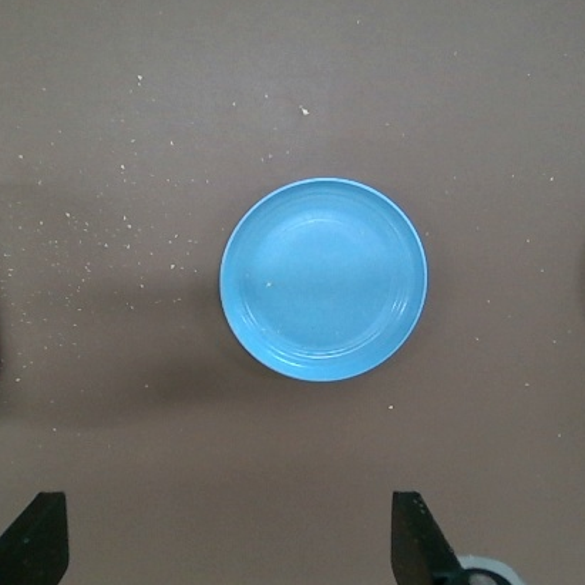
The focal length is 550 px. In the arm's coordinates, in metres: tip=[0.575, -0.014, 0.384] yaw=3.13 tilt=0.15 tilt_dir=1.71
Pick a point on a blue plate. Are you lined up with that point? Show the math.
Blue plate: pixel (323, 266)
Where the gripper would land: (247, 266)
Error right in the picture ≈ 0.075 m
Error up in the picture ≈ -0.002 m
Picture right, in the arm's axes = (cos(yaw), sin(yaw)) = (cos(3.13), sin(3.13)) = (-1.000, 0.012)
Picture up, in the arm's axes = (-sin(yaw), cos(yaw)) = (-0.012, -1.000)
Move = error right × picture right + error up × picture up = 0.075 × (-1.000, 0.012) + (-0.002) × (-0.012, -1.000) = (-0.075, 0.003) m
Target = tip + move = (0.575, -0.014) + (-0.075, 0.003) = (0.500, -0.011) m
Distance to move = √((-0.075)² + 0.003²) = 0.075 m
Lined up (within 0.02 m)? 0.075 ≥ 0.02, so no
